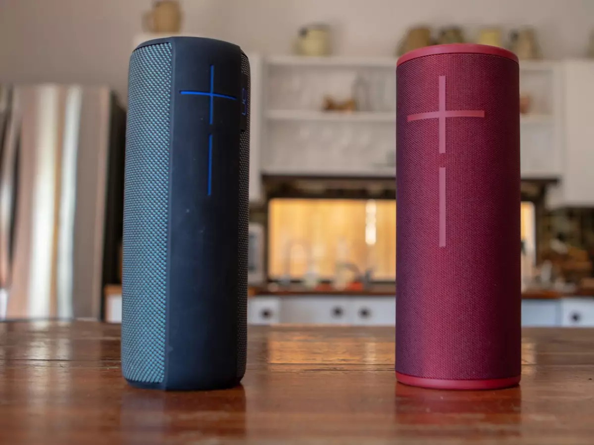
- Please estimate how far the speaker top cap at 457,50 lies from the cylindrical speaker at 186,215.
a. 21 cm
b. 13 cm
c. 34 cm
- a. 21 cm
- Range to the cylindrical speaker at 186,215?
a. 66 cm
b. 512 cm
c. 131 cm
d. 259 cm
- a. 66 cm
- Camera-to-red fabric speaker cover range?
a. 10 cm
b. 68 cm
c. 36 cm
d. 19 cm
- b. 68 cm
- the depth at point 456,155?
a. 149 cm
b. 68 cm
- b. 68 cm
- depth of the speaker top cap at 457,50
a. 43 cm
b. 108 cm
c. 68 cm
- c. 68 cm
